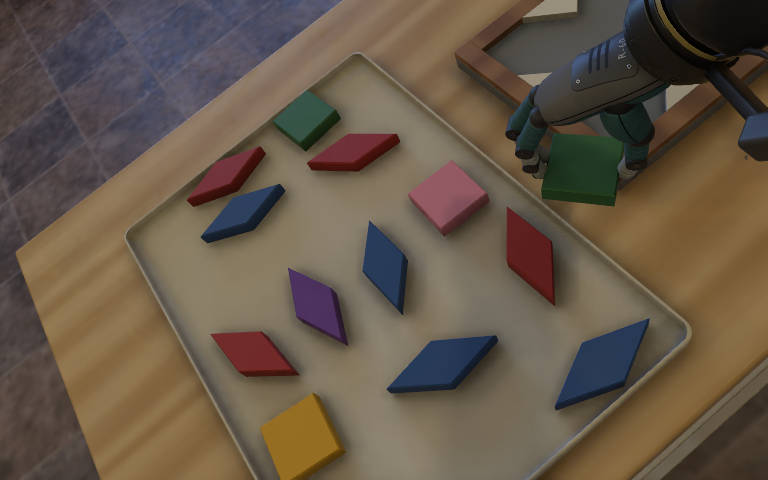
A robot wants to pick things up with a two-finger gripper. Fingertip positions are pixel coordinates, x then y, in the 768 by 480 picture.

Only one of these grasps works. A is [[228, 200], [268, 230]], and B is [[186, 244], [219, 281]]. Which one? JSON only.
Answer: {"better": "A", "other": "misses"}

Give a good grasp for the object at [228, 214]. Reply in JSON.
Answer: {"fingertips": [[217, 212], [256, 243]]}

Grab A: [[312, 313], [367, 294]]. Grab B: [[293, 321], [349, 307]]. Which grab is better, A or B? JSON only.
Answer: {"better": "B", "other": "finger_hits_object"}

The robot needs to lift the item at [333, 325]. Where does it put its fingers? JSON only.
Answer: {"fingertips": [[289, 319], [350, 297]]}

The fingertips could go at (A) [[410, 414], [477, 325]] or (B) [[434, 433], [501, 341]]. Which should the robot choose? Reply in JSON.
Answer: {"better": "A", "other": "slips"}

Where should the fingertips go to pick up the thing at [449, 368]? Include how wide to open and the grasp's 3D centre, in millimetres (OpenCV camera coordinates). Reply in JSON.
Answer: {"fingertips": [[441, 332], [445, 404]], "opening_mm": 58, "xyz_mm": [46, 100, 480]}

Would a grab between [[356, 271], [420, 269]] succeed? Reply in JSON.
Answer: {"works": true}

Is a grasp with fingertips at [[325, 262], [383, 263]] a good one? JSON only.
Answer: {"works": false, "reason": "finger_hits_object"}

